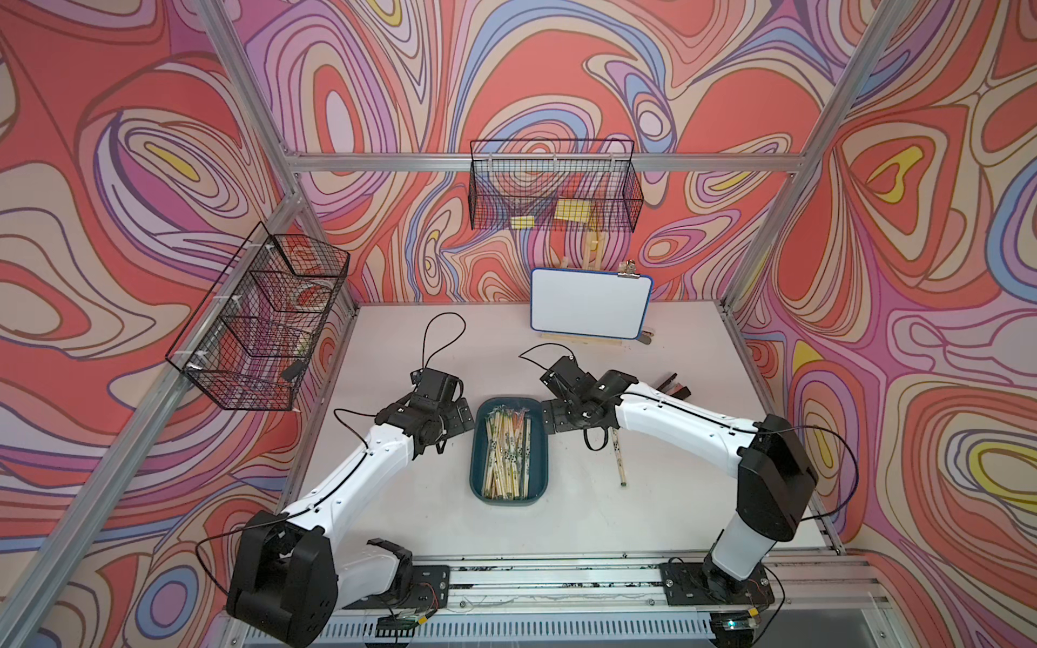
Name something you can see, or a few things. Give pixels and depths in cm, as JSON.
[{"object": "small white whiteboard", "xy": [597, 303], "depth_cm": 99.9}, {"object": "wooden whiteboard stand", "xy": [592, 251], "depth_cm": 93.6}]
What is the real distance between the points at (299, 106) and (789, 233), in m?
1.173
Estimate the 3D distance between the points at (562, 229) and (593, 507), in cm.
70.5
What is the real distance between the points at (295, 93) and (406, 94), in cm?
22.5
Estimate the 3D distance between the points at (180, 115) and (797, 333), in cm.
131.3
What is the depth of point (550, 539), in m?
0.839
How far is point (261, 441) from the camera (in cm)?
84.8
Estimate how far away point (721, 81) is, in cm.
80.7
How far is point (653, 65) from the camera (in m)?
0.794
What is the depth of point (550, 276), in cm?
97.4
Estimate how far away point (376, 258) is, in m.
1.138
